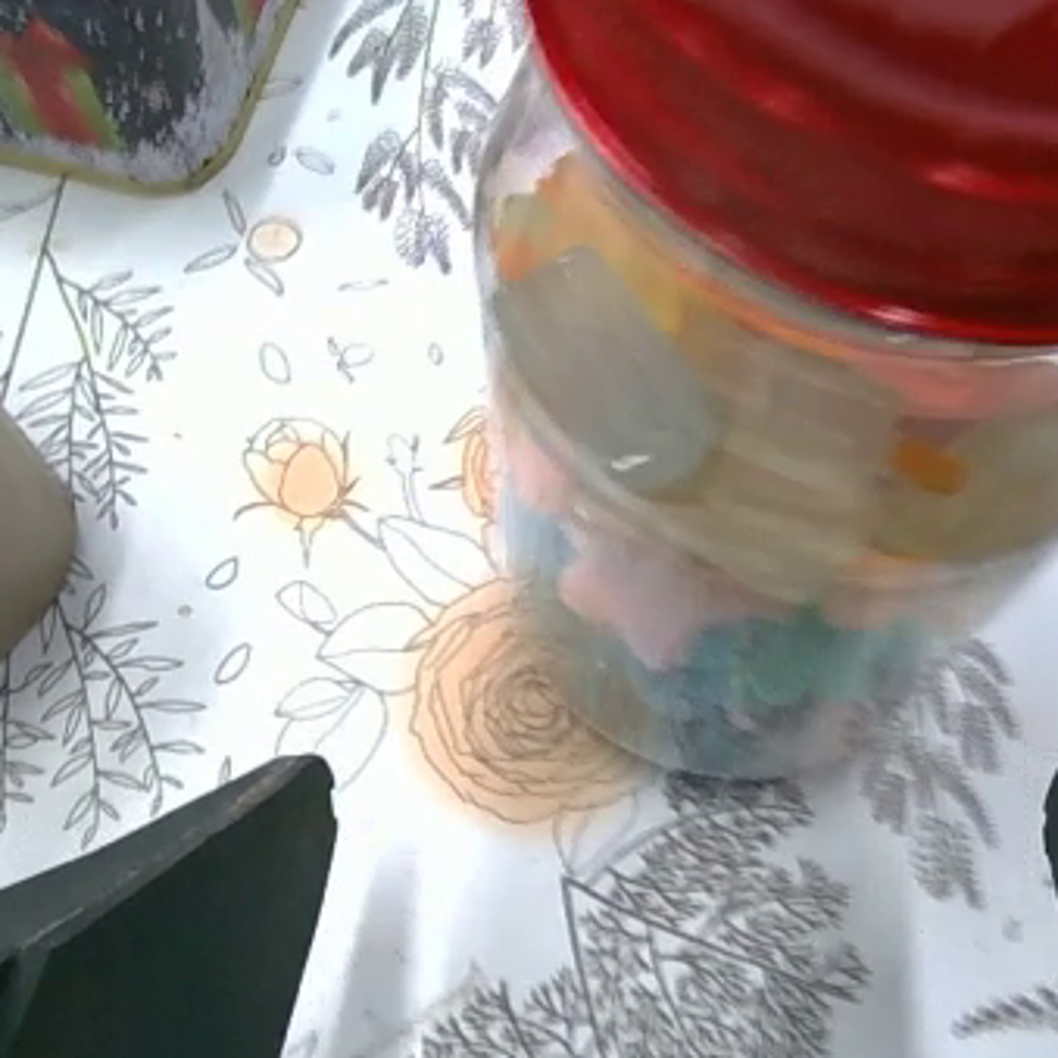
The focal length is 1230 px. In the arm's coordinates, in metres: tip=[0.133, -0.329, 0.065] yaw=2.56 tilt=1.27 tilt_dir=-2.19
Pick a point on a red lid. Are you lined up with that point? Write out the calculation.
Red lid: pixel (1006, 113)
Going straight down, the gripper lands at: (655, 862)
Gap right in the image ≈ 0.005 m
Gap up in the image ≈ 0.012 m
Image right, in the arm's axes = (cos(yaw), sin(yaw)) = (cos(2.56), sin(2.56)) = (-0.836, 0.549)
Image up, in the arm's axes = (-sin(yaw), cos(yaw)) = (-0.549, -0.836)
Move = gap right × image right + gap up × image up = 0.005 × (-0.836, 0.549) + 0.012 × (-0.549, -0.836) = (-0.011, -0.007) m
Goal = tip + move = (0.133, -0.329) + (-0.011, -0.007) = (0.122, -0.336) m
Distance to move = √((-0.011)² + (-0.007)²) = 0.013 m
Lined up (within 0.02 m)? 0.013 < 0.02, so yes
